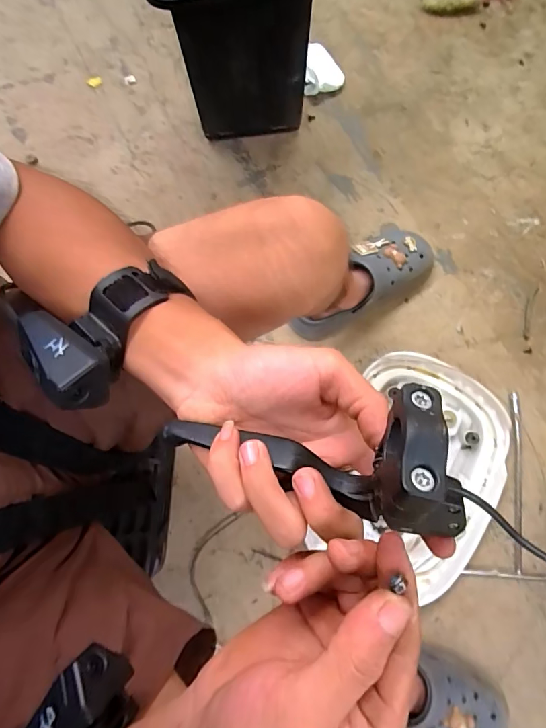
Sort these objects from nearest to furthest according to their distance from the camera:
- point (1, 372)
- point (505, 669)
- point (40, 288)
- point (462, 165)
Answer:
1. point (40, 288)
2. point (1, 372)
3. point (505, 669)
4. point (462, 165)

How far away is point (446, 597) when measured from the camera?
645 mm

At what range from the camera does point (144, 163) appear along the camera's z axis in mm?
781

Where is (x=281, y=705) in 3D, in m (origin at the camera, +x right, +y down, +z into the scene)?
(0.005, 0.128, 0.169)

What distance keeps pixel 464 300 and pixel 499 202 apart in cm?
20.6

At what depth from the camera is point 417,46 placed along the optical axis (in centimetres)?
80.6

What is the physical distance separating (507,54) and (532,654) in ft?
3.50

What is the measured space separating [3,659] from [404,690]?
288mm

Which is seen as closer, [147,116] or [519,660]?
[519,660]

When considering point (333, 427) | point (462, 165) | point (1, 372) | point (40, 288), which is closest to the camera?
point (333, 427)

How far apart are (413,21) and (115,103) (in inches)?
24.10

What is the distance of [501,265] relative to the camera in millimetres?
718

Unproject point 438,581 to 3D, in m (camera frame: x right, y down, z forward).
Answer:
(0.241, 0.307, 0.612)

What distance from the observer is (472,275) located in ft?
2.38

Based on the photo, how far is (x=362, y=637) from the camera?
0.17m

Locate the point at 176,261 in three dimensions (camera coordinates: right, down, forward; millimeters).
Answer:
(-69, -78, 313)

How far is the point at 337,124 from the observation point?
774 mm

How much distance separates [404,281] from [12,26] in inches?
36.42

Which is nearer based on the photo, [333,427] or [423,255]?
[333,427]

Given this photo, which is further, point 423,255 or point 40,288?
point 423,255

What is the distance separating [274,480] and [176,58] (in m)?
0.88

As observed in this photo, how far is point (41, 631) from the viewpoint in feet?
1.10

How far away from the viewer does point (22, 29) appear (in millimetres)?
828
